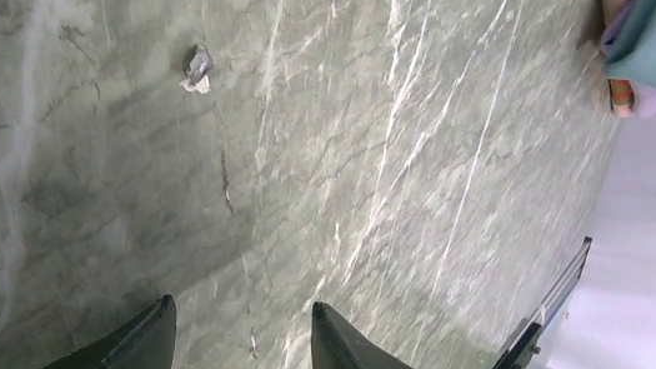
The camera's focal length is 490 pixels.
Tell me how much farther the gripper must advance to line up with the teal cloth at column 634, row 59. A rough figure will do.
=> 25 cm more.
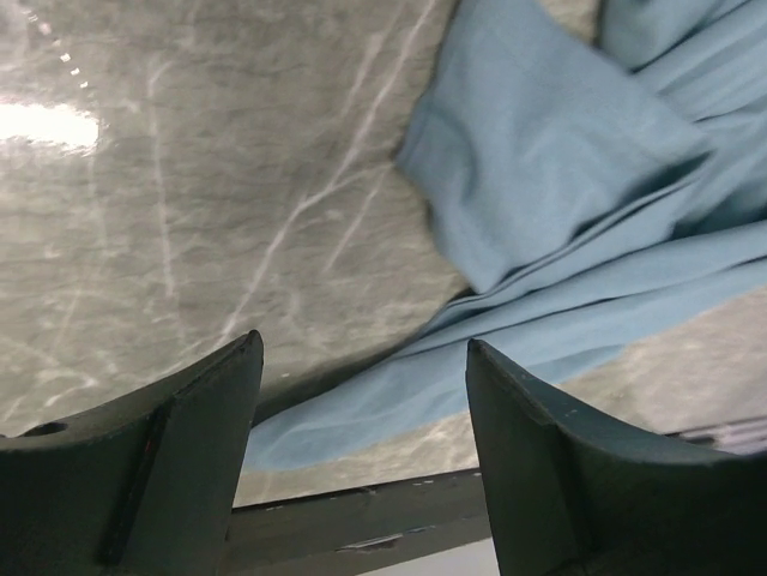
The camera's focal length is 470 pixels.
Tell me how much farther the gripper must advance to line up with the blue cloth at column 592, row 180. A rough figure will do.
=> 10 cm more.
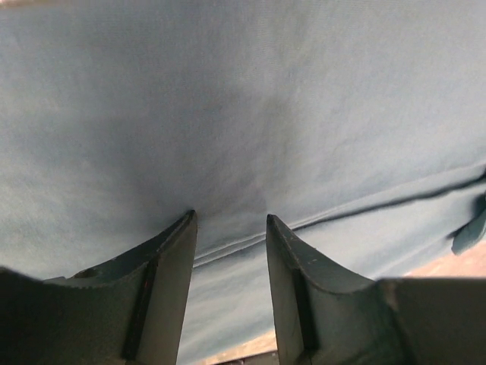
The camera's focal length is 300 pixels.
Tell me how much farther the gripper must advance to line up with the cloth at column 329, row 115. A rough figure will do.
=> 4 cm more.
